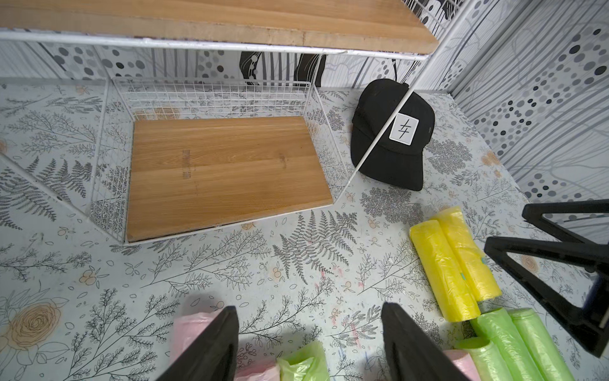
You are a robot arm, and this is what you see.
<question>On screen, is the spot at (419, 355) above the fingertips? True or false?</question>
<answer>False</answer>
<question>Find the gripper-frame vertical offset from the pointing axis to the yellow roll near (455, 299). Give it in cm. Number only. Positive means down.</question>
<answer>18.0</answer>
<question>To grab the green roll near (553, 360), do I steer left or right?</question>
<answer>right</answer>
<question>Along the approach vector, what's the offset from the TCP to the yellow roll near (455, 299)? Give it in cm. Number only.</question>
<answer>14.7</answer>
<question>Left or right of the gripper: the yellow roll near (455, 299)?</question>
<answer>right</answer>
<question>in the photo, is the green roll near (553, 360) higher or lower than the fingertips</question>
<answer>Lower</answer>
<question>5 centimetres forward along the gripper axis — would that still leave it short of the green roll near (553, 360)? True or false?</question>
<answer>True</answer>
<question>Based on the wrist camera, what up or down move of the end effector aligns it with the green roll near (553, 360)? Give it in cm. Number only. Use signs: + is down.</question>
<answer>24.3</answer>
